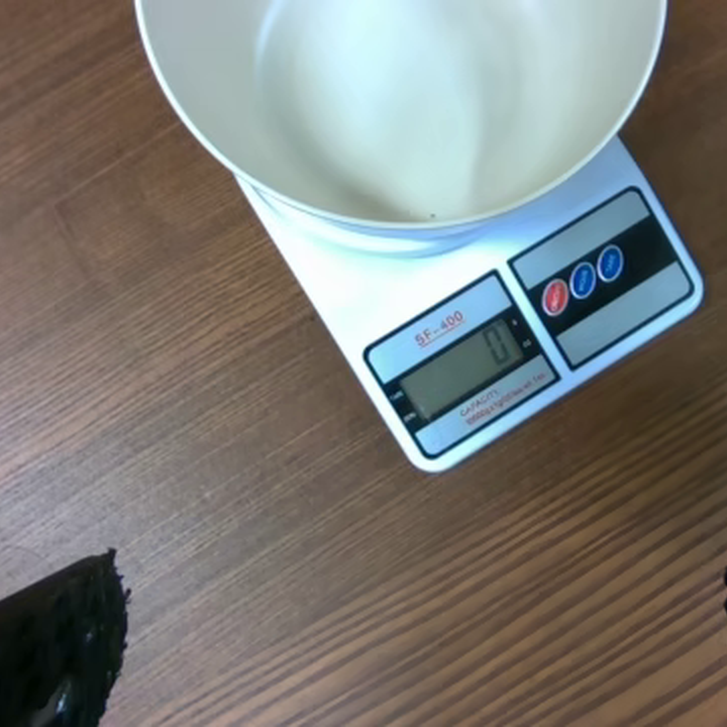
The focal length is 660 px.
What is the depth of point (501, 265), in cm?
28.0
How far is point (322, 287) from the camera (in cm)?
27.6
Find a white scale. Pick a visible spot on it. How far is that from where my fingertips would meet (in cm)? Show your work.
Where the fingertips would meet: at (437, 597), depth ≈ 9.5 cm
White scale: at (479, 326), depth ≈ 28.0 cm
Ahead = object depth − fingertip depth = 28.0 − 9.5 = 18.5 cm
Right of the fingertips ≈ 1.6 cm
Down from the fingertips ≈ -5.0 cm
Straight-line distance = √(ahead² + right² + down²) = √(18.5² + 1.6² + (-5.0)²) = 19.2 cm
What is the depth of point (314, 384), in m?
0.295
